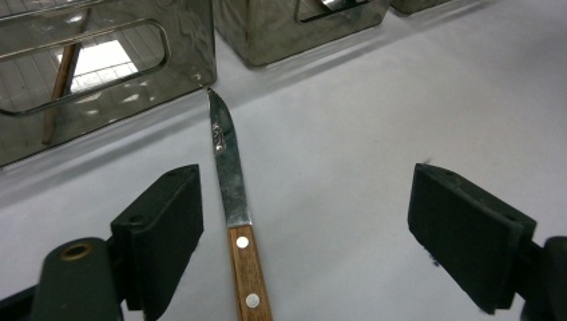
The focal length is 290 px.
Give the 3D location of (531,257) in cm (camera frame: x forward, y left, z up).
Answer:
(6.3, -5.4, -2.1)

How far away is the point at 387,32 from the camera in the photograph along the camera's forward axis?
0.273 meters

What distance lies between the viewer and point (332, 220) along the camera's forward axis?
6.56 inches

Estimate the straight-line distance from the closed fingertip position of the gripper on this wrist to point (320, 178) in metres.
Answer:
0.068

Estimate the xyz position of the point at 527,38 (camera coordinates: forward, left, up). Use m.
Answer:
(0.298, -0.253, 0.127)

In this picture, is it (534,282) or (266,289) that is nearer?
(534,282)

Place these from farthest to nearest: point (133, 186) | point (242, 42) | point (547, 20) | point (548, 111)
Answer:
point (547, 20) > point (548, 111) > point (242, 42) > point (133, 186)

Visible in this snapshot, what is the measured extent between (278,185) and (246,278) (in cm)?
5.9

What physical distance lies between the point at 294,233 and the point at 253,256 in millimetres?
29

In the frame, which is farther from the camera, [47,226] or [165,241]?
[47,226]

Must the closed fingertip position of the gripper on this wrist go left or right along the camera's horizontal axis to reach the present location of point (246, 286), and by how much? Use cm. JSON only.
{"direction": "left", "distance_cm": 2.6}

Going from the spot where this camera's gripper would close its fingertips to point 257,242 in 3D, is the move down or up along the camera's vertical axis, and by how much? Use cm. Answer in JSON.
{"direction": "down", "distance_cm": 3.6}

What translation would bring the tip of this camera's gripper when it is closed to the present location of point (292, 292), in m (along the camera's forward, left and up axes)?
(0.030, 0.005, -0.058)

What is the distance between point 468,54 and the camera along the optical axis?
27.1 cm

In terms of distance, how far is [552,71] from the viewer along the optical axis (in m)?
0.272

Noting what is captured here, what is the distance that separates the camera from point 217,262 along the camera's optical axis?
14.7cm

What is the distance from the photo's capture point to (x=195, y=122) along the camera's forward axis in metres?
0.192

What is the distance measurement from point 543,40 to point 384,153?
0.255 m

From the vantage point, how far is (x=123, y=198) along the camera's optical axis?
0.159 meters

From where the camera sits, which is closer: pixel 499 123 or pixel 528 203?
pixel 528 203

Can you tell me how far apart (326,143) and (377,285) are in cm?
9.1

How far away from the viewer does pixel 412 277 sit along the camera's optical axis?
15.4 cm

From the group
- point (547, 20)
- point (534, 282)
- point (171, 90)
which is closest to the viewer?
point (534, 282)

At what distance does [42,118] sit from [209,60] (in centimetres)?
9.7

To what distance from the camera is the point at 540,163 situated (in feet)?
0.684

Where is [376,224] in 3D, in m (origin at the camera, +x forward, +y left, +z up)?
(0.168, -0.054, -0.037)

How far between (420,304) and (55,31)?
0.214 metres
